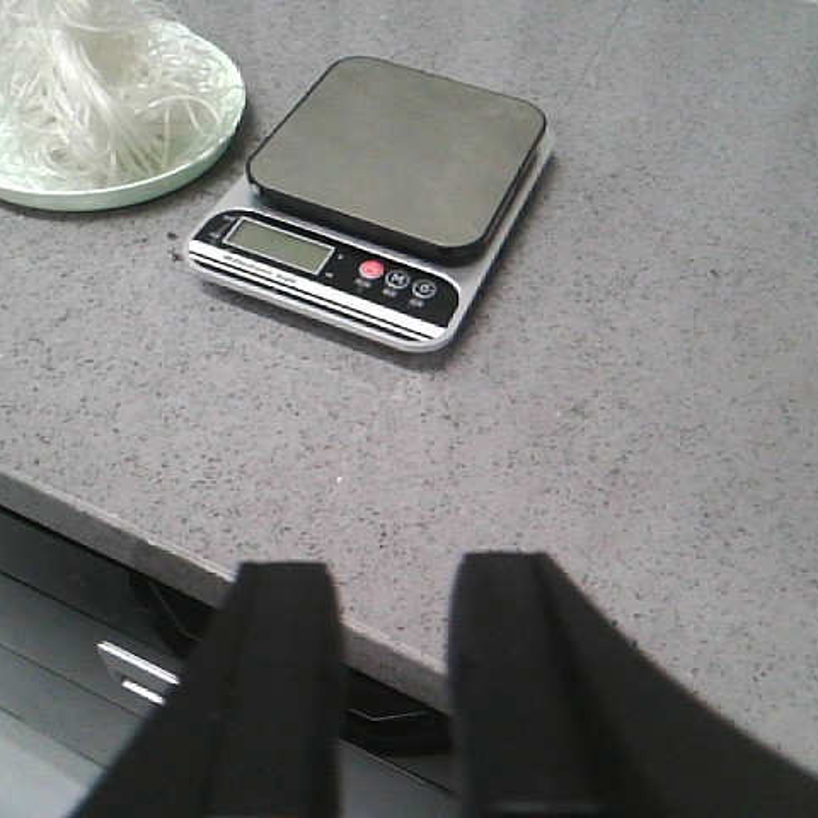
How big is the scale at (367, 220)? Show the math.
Physical size ≈ 14.1 cm
Opposite edges: (268, 139), (494, 257)
Size in the image = √((494 − 268)² + (257 − 139)²) = 255 px
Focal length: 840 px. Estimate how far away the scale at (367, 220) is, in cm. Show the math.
Depth = focal length × physical size / size in the image = 840 × 14.1 / 255 = 46.4 cm
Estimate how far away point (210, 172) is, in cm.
49.8
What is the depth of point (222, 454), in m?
0.37
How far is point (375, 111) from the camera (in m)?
0.48
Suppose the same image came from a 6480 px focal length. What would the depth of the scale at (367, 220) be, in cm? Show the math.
Depth = focal length × physical size / size in the image = 6480 × 14.1 / 255 = 358.3 cm
